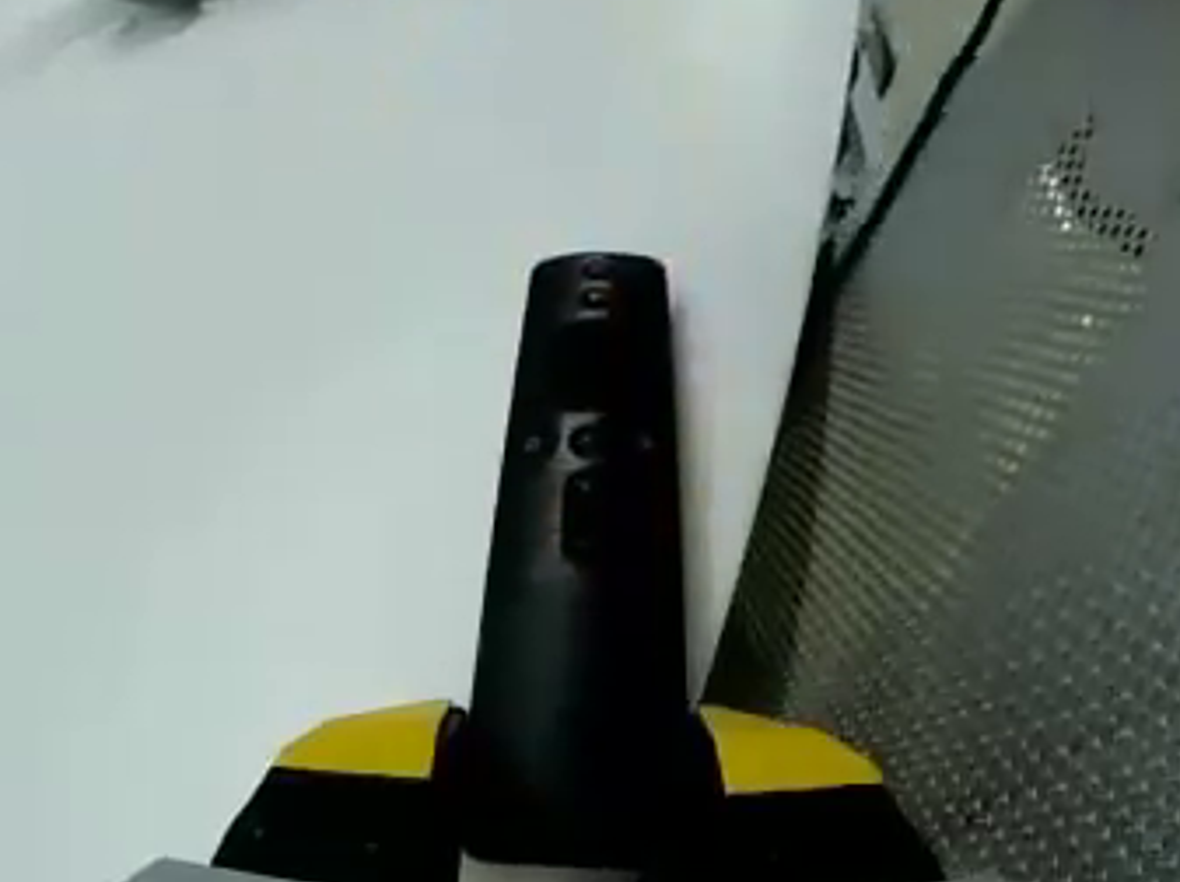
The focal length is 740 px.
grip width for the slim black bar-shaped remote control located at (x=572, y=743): 3.4 centimetres.
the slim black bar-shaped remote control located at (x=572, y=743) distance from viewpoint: 10.0 centimetres.
